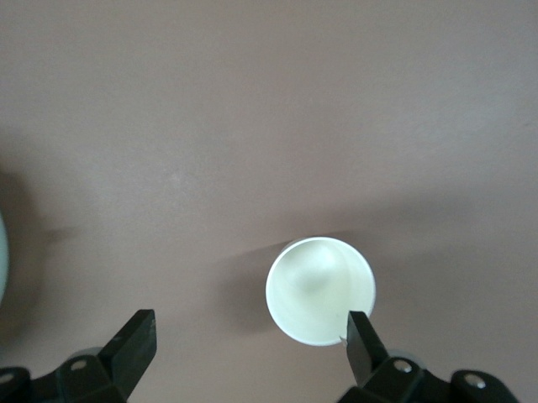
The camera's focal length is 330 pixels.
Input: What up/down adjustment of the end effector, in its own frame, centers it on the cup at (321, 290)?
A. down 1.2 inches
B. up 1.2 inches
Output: A
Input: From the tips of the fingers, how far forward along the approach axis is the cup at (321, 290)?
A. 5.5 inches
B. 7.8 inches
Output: A
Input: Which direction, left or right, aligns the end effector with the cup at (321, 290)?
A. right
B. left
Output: A
